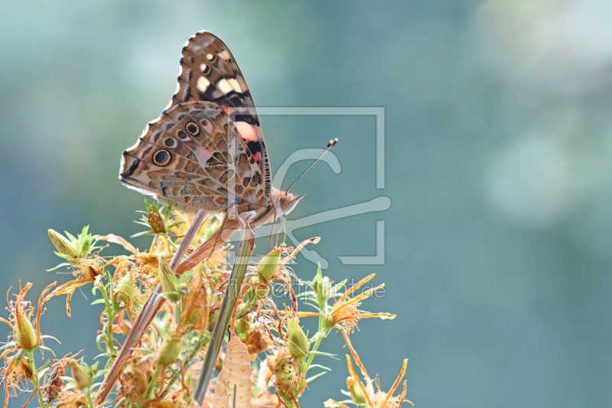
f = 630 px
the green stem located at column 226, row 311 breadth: 2mm
